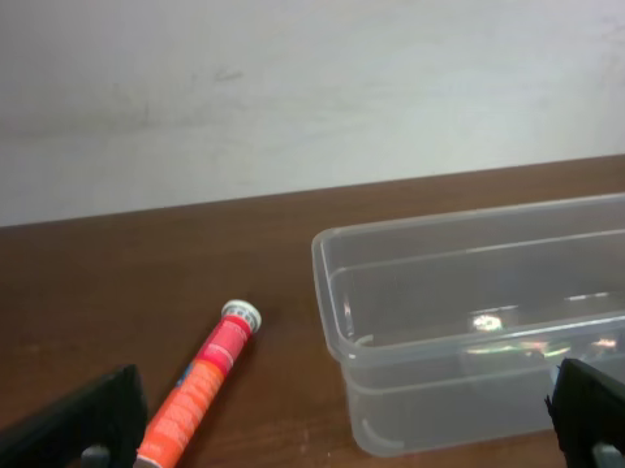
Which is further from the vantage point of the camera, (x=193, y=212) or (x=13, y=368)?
(x=193, y=212)

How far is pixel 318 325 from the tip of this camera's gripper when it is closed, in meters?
0.283

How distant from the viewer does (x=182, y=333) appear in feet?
1.262

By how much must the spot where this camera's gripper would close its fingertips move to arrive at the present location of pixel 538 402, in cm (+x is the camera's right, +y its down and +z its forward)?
(12.8, 6.8, 14.8)

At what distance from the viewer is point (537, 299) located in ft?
1.167

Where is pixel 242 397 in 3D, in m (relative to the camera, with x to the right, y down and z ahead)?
(-0.050, 0.120, 0.314)

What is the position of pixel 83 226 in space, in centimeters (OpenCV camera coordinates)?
(-30.8, -1.0, 60.3)

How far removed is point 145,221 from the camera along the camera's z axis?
60.1 centimetres

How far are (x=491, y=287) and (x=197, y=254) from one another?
32.7cm

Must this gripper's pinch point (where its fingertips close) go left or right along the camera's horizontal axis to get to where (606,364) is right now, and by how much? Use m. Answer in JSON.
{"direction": "right", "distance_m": 0.162}

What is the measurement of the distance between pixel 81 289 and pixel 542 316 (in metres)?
0.458

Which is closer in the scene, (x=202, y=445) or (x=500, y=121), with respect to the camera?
(x=202, y=445)

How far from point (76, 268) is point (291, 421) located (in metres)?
0.346

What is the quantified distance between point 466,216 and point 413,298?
81 millimetres

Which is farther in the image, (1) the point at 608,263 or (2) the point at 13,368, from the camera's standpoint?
(2) the point at 13,368

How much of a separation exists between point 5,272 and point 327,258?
42.0cm

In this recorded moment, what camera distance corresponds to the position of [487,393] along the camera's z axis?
231mm

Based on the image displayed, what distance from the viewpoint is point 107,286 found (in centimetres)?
46.5

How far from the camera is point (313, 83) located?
57.4 centimetres

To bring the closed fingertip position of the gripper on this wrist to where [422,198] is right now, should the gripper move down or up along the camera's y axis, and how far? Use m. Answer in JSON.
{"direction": "up", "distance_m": 0.084}

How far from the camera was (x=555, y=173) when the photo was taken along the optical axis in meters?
0.611

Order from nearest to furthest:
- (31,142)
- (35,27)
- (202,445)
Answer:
(202,445) < (35,27) < (31,142)

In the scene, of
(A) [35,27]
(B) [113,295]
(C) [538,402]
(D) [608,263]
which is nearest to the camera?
(C) [538,402]

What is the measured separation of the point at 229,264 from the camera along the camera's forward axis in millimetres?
478

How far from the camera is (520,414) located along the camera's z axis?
247 millimetres

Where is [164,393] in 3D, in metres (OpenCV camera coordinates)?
(-0.110, 0.120, 0.327)

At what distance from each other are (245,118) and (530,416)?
1.608 feet
